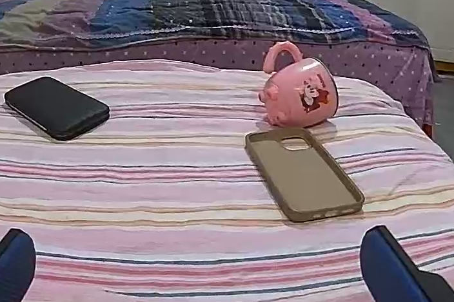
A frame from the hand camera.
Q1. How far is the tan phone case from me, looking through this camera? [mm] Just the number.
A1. 356

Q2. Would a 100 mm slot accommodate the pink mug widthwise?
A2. Yes

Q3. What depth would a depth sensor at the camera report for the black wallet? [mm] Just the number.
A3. 473

